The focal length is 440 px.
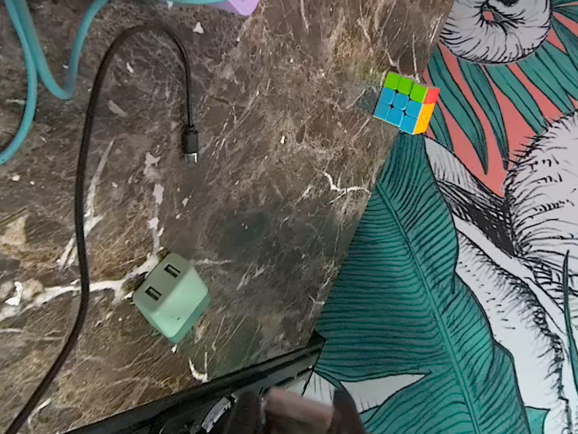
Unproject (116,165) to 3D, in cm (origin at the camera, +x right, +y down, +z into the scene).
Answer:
(-9.5, -2.8, 24.6)

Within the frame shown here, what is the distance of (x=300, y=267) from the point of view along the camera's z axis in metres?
0.541

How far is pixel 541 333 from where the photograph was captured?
2.086 ft

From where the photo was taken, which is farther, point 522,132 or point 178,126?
point 522,132

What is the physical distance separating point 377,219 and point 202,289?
47.2 centimetres

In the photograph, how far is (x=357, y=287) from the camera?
2.457 ft

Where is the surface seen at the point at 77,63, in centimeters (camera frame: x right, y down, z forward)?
(-9.1, -6.2, 18.6)

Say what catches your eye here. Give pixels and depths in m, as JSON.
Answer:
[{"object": "green charger cube", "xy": [171, 296], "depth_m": 0.301}]

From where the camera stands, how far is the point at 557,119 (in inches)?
25.68

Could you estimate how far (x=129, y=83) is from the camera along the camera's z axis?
22.9 cm

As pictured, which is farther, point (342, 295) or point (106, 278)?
point (342, 295)

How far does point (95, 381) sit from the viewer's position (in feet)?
1.019

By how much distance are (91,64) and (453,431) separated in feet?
2.198

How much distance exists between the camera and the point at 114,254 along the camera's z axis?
27.5 cm

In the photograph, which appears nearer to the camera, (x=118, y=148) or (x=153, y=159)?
(x=118, y=148)

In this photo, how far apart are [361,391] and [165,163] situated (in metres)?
0.569

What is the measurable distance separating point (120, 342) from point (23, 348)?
0.242ft

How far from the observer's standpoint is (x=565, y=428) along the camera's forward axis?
2.020 feet
